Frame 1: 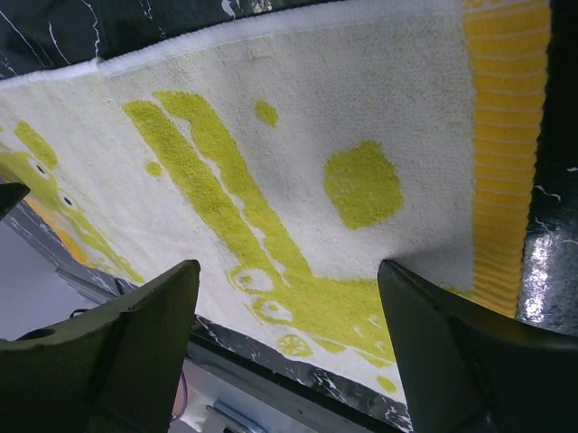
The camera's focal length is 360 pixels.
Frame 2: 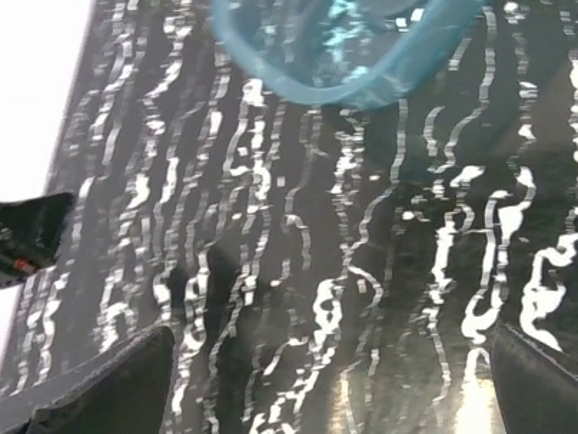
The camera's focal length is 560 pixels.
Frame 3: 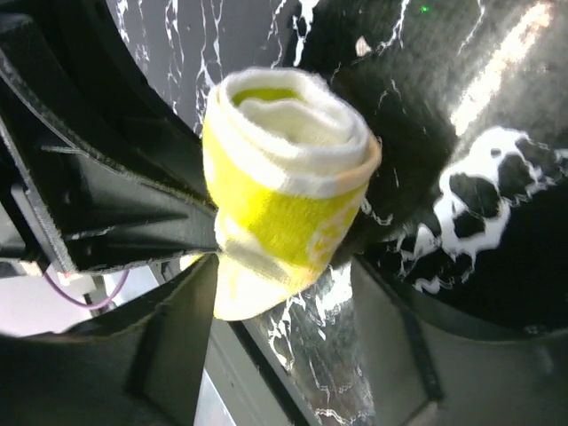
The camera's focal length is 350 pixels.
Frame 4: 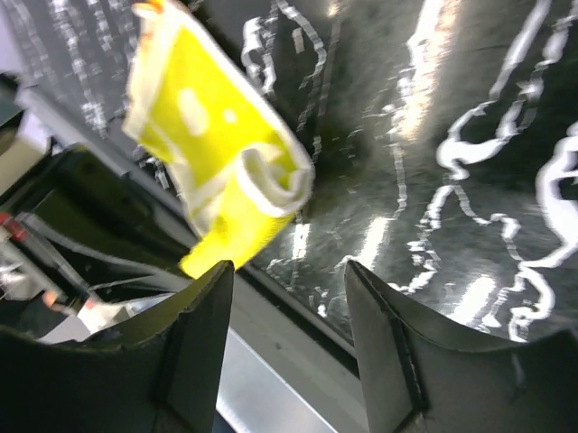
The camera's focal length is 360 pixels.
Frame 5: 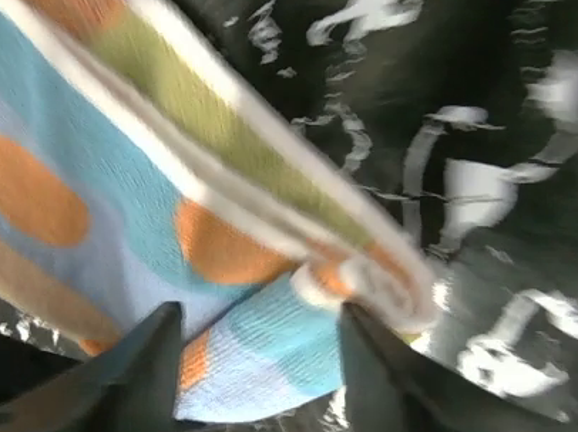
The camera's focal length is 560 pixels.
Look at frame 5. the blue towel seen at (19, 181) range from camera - 0.18 meters
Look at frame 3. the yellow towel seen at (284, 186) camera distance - 0.10 meters
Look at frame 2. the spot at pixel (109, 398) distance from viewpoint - 0.11 meters
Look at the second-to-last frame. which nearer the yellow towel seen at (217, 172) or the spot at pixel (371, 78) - the spot at pixel (371, 78)
